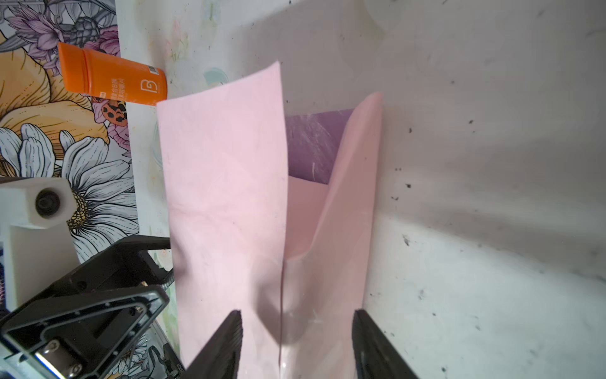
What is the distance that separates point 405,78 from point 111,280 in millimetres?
272

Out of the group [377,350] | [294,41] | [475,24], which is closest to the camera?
[377,350]

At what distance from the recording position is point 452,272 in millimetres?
114

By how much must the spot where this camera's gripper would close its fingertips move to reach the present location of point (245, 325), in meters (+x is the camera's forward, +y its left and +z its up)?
(0.019, 0.027, -0.012)

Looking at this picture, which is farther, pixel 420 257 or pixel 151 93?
pixel 151 93

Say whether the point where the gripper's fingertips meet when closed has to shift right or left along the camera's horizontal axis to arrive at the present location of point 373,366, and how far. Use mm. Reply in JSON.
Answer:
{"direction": "right", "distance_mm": 26}

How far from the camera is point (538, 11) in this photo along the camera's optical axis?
0.085 m

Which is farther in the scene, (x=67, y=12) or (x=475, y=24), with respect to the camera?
(x=67, y=12)

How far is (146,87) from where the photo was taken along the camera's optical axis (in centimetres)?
30.7

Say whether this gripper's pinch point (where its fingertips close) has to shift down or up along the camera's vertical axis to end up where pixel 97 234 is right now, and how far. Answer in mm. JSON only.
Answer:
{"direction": "down", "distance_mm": 31}

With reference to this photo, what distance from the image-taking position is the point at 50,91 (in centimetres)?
44.6

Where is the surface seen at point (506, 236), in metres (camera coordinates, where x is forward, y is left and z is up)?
(0.098, -0.097, -0.015)

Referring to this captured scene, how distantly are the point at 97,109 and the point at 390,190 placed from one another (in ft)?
2.230

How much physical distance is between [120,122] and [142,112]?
190mm

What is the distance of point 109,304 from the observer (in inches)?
5.51

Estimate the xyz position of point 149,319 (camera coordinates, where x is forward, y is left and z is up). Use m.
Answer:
(0.147, 0.103, -0.077)

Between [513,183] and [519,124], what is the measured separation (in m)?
0.024

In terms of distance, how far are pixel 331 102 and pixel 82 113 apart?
63.1 centimetres

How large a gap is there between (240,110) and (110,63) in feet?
1.059

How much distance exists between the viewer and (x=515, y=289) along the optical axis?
0.323 feet

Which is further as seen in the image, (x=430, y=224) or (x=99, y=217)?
(x=99, y=217)

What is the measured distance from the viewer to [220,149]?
96 millimetres

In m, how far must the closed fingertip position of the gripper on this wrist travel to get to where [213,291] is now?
0.062

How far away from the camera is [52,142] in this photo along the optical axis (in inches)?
18.13

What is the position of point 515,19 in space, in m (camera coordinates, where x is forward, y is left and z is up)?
(0.088, -0.091, 0.071)

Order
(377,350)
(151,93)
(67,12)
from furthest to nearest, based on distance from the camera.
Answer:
(67,12), (151,93), (377,350)

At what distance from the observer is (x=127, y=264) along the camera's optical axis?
0.691 ft
